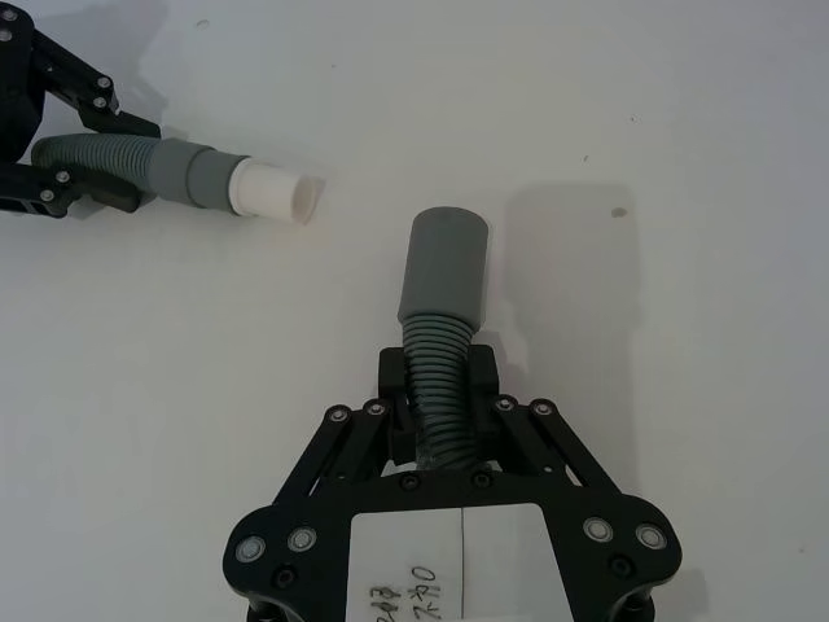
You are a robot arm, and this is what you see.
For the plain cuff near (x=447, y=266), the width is 2.7 centimetres.
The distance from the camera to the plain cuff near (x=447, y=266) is 17.1 centimetres.
